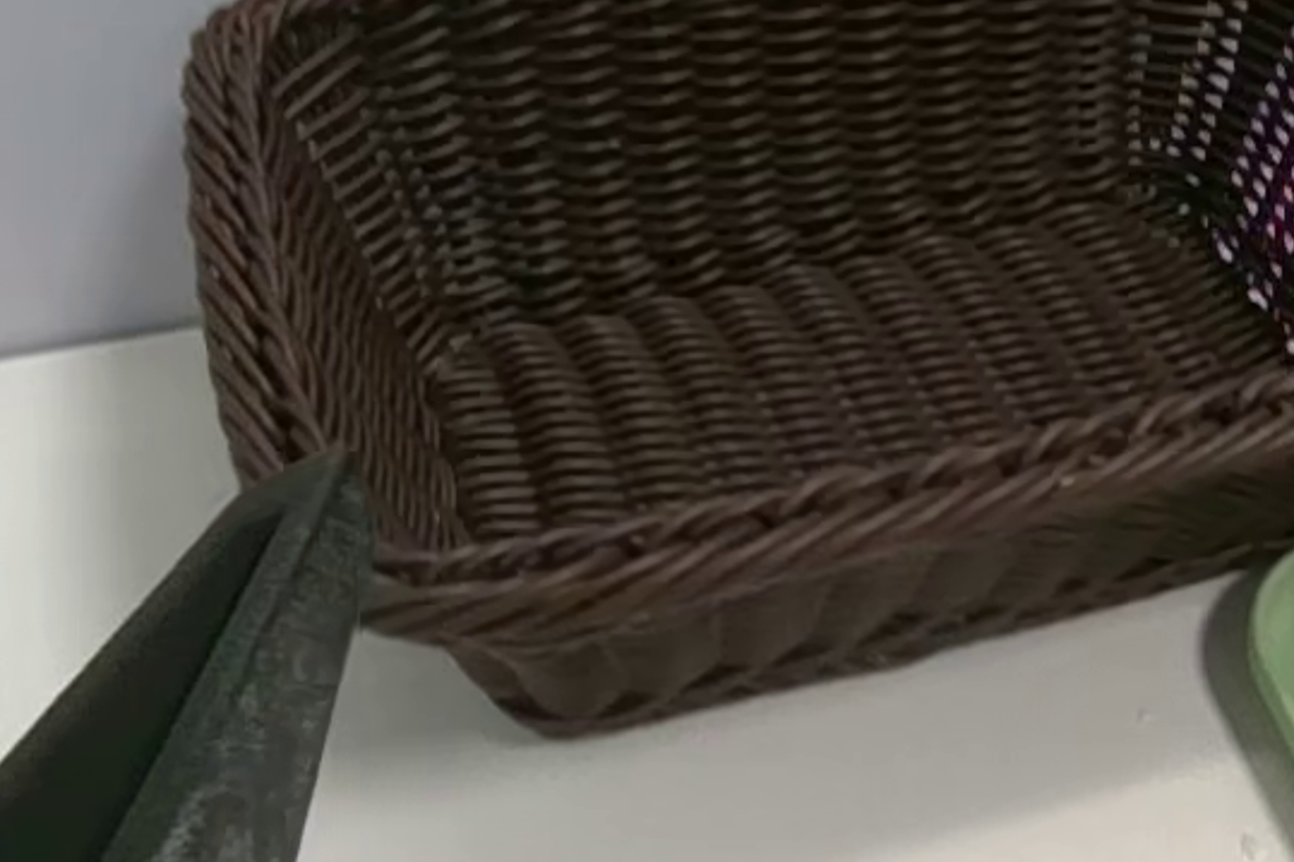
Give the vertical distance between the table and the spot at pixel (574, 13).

Its height is 93 millimetres.

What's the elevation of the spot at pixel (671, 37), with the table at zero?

Its height is 82 millimetres.

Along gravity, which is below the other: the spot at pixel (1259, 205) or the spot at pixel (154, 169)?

The spot at pixel (1259, 205) is lower.

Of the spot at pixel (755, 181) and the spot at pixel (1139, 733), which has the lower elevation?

It's the spot at pixel (1139, 733).

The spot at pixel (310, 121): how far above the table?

It's 84 millimetres up.

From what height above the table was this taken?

The camera is at 301 millimetres.

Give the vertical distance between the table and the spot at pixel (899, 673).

Its height is 0 millimetres.

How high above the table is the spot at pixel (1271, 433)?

Its height is 98 millimetres.

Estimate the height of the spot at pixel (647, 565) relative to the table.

It's 98 millimetres up.

